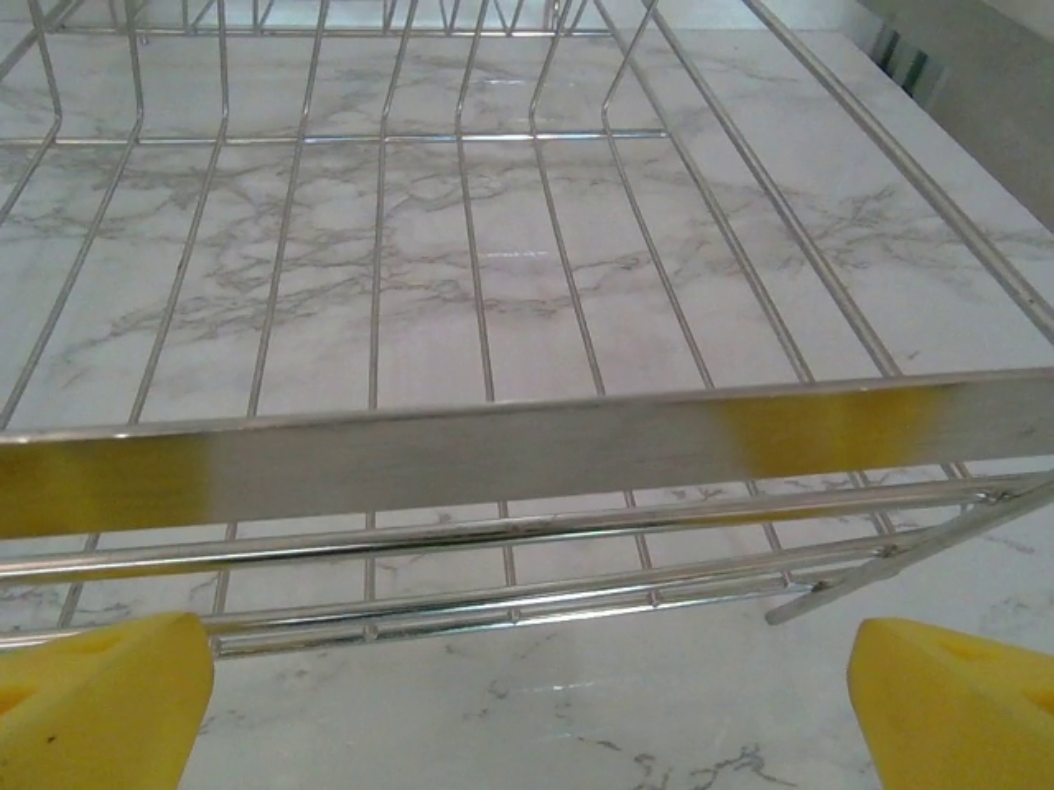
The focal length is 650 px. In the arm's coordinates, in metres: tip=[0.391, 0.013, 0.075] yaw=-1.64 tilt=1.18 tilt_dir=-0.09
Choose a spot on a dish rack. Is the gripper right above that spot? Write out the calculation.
Dish rack: at (671, 427)
Spot straight below the gripper: (530, 650)
Error right in the picture ~ 0.014 m
Error up in the picture ~ 0.007 m
Picture right, in the arm's axes = (cos(yaw), sin(yaw)) = (cos(-1.64), sin(-1.64)) = (-0.069, -0.998)
Picture up, in the arm's axes = (-sin(yaw), cos(yaw)) = (0.998, -0.069)
Move = error right * picture right + error up * picture up = 0.014 * (-0.069, -0.998) + 0.007 * (0.998, -0.069) = (0.006, -0.014) m
Goal = tip + move = (0.391, 0.013) + (0.006, -0.014) = (0.397, -0.001) m
Distance to move = sqrt(0.006**2 + (-0.014)**2) = 0.015 m
Lined up (within 0.02 m)? 0.015 < 0.02, so yes
